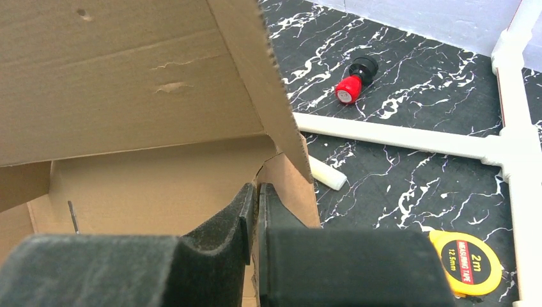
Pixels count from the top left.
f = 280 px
Query: Turn the image a quarter turn counterclockwise. Which of the yellow tape measure near 465,254 or the pale yellow stick near 326,174 would then be further right?
Result: the yellow tape measure
Query: If this photo were printed on thin paper and held up to a light, would the pale yellow stick near 326,174 look to the right or left of the yellow tape measure near 465,254 when seen from the back?
Result: right
Query: Which way, right or left, should you tell someone standing behind the camera and facing the same way to turn so the yellow tape measure near 465,254 is straight ahead?
Result: right
